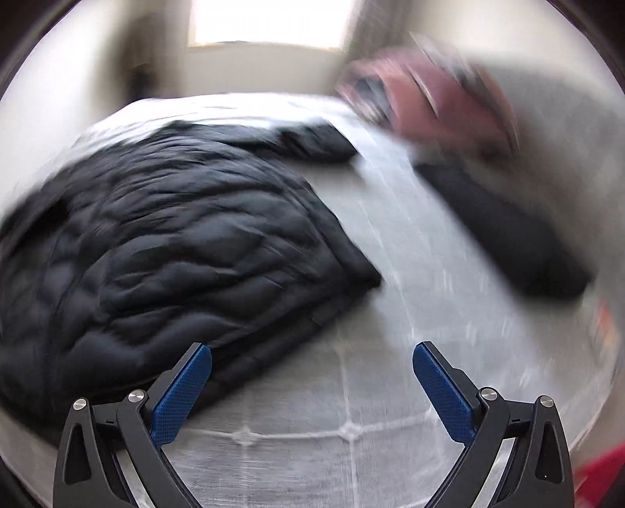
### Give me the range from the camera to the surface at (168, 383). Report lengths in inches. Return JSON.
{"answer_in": 2.9}

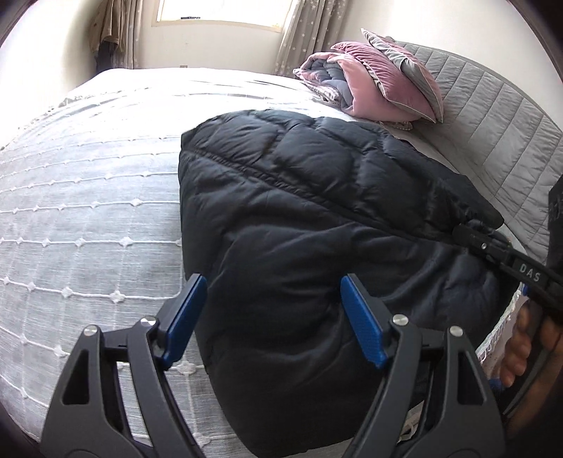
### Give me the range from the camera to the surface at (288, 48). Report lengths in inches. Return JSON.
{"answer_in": 61.6}

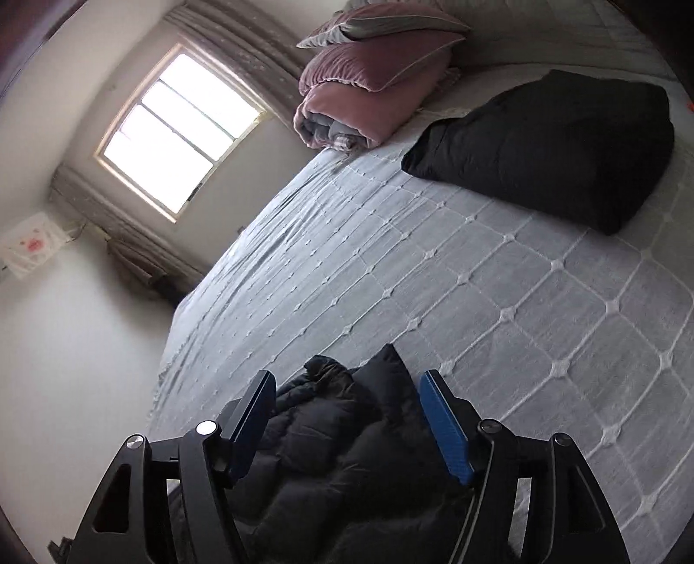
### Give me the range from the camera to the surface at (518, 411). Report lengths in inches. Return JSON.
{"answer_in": 5.8}

